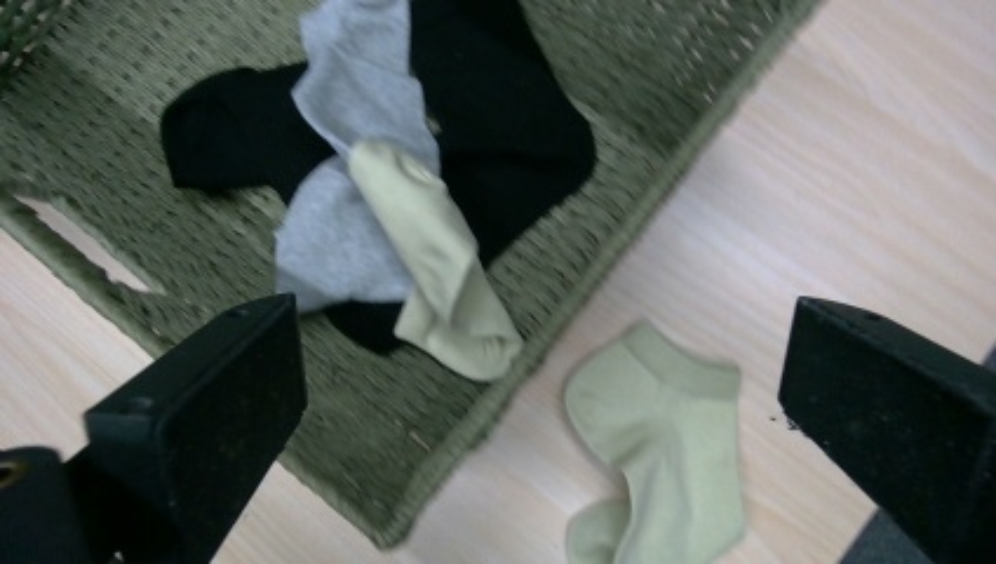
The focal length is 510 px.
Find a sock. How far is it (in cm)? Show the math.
Location: (651, 398)
Opposite edges: (586, 442), (734, 442)
Apparent size = 734 - 586 = 148 px
Physical size: about 8.1 cm
Distance = focal length * physical size / apparent size = 510 * 8.1 / 148 = 27.9 cm
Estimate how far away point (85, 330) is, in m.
0.32
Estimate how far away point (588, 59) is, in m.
0.30
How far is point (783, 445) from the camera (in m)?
0.28
